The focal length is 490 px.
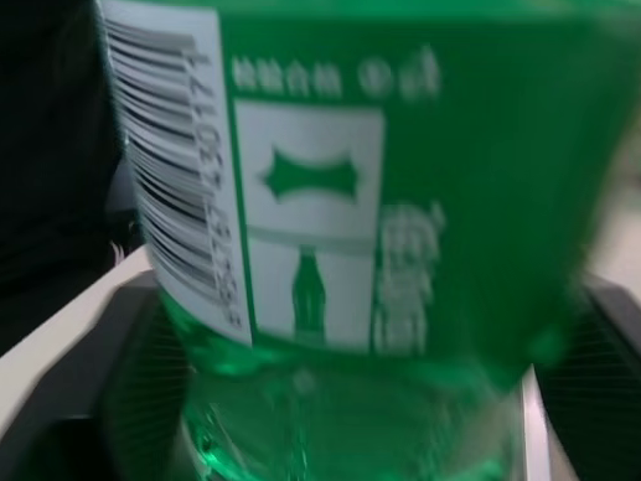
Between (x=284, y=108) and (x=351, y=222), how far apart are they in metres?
0.01

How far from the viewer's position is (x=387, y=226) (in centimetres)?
5.7

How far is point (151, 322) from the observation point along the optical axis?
2.76 inches

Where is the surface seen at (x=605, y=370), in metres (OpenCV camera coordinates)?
(0.040, 0.018, 0.069)

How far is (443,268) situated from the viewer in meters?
0.06

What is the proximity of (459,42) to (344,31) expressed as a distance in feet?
0.04

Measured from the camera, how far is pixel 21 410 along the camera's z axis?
6.0cm

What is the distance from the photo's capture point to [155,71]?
5.4 cm

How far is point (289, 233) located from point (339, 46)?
0.073ft

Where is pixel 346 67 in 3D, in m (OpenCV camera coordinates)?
(0.002, -0.017, 0.047)

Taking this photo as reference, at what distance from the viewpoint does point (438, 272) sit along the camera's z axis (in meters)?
0.06

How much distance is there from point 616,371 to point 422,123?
0.150 ft

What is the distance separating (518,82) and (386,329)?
0.110 ft

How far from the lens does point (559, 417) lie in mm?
79

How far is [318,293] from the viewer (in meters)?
0.06

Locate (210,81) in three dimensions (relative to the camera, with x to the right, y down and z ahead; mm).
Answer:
(-12, -17, 51)

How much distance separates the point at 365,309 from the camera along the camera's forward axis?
6.3 cm
